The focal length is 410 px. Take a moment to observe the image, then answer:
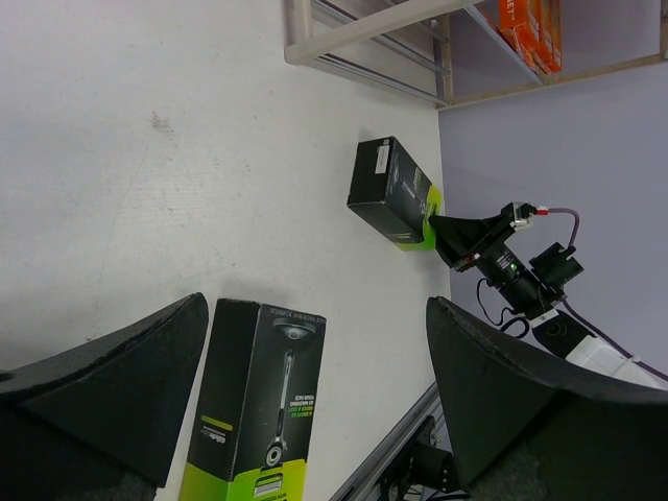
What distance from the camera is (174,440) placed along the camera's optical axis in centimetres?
12.0

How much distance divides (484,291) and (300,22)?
0.669 m

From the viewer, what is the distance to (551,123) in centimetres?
75.4

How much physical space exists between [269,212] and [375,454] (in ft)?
1.310

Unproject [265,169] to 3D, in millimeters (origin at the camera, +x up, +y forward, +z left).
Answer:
(87, 416, 67)

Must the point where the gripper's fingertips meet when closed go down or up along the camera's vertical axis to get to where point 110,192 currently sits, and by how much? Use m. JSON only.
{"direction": "up", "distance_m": 0.061}

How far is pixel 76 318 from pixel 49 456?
0.782ft

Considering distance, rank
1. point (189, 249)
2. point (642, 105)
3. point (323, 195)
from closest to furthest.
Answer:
point (189, 249), point (323, 195), point (642, 105)

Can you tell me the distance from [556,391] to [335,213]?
1.507ft

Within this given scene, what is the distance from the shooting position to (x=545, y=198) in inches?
30.83

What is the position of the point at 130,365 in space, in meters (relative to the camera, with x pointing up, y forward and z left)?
(-0.025, 0.093, 0.046)

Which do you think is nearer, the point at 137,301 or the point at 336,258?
the point at 137,301

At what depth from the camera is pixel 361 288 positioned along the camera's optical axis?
567mm

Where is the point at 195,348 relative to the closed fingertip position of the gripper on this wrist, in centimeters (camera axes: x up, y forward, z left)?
(-1.4, -1.3, 4.1)

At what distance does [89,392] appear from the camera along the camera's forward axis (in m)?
0.077

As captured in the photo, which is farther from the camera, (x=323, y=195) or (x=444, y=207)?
(x=444, y=207)

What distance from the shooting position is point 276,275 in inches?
16.87

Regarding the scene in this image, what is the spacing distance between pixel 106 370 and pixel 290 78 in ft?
1.386

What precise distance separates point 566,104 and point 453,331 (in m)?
0.787

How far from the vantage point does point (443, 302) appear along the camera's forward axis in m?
0.134

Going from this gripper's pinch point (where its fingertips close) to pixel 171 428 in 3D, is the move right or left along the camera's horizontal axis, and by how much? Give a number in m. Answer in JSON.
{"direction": "left", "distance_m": 0.041}

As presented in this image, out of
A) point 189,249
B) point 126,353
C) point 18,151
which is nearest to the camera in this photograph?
point 126,353

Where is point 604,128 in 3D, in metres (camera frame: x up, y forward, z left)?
(0.221, 0.709, -0.477)

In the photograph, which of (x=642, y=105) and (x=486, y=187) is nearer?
(x=642, y=105)

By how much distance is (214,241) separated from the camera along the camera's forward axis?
364mm

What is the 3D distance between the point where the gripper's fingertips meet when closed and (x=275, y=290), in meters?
0.283

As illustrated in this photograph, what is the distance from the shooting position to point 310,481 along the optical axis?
0.474 meters
